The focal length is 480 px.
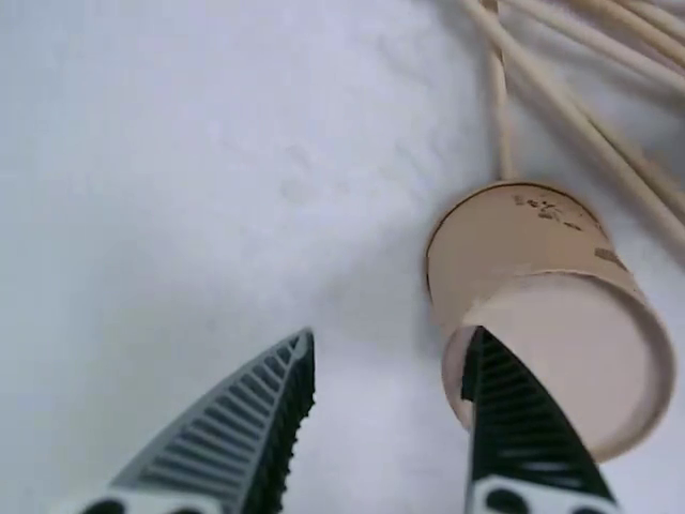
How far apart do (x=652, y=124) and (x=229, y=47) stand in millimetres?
177

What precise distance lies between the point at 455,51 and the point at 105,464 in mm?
277

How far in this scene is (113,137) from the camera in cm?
23.8

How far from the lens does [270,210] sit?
225mm

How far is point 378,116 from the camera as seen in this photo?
0.207 meters

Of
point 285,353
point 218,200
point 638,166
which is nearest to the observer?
point 285,353

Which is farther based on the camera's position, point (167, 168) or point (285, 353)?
point (167, 168)

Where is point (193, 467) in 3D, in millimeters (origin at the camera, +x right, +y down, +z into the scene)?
(-26, 36, 85)

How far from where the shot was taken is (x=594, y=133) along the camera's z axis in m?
0.188

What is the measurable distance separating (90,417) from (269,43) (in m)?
0.218

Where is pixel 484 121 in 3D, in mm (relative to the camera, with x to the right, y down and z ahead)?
(57, -56, 197)

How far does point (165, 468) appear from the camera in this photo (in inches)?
3.30

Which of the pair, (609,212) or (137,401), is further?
(137,401)

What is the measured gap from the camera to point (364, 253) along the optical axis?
0.217 metres

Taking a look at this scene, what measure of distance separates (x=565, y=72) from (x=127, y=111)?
7.70 inches

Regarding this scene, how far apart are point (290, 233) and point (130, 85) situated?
0.106 metres

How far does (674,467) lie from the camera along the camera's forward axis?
200mm

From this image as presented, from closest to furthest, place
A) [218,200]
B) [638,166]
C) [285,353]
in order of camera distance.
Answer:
[285,353] → [638,166] → [218,200]

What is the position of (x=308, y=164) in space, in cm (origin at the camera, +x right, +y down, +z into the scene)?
(-1.6, -4.2, 21.7)

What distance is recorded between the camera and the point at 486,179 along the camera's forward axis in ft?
0.657

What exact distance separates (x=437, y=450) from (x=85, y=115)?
0.234 m

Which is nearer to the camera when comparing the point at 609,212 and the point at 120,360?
the point at 609,212

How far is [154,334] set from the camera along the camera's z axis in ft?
0.819
